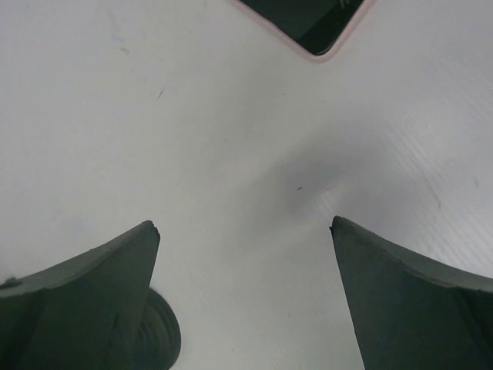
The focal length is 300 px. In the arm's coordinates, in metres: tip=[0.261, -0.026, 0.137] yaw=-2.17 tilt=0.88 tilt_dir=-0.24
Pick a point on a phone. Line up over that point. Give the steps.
Phone: pixel (319, 25)
Going straight down, the gripper lands at: (302, 198)
Error right in the picture ≈ 0.016 m
Error up in the picture ≈ 0.138 m
Picture right, in the arm's axes = (cos(yaw), sin(yaw)) = (cos(-2.17), sin(-2.17)) = (-0.564, -0.826)
Picture up, in the arm's axes = (-sin(yaw), cos(yaw)) = (0.826, -0.564)
Move = error right × picture right + error up × picture up = 0.016 × (-0.564, -0.826) + 0.138 × (0.826, -0.564) = (0.105, -0.091) m
New position = tip + move = (0.261, -0.026) + (0.105, -0.091) = (0.366, -0.117) m
Distance to move = √(0.105² + (-0.091)²) = 0.139 m
Lined up before moving (within 0.02 m)? 0.139 ≥ 0.02, so no
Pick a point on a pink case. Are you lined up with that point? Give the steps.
Pink case: pixel (293, 44)
Going straight down, the gripper lands at: (302, 198)
Error right in the picture ≈ -0.006 m
Error up in the picture ≈ 0.130 m
Picture right, in the arm's axes = (cos(yaw), sin(yaw)) = (cos(-2.17), sin(-2.17)) = (-0.564, -0.826)
Picture up, in the arm's axes = (-sin(yaw), cos(yaw)) = (0.826, -0.564)
Move = error right × picture right + error up × picture up = -0.006 × (-0.564, -0.826) + 0.130 × (0.826, -0.564) = (0.111, -0.068) m
New position = tip + move = (0.261, -0.026) + (0.111, -0.068) = (0.372, -0.094) m
Distance to move = √(0.111² + (-0.068)²) = 0.130 m
Lined up (within 0.02 m)? 0.130 ≥ 0.02, so no
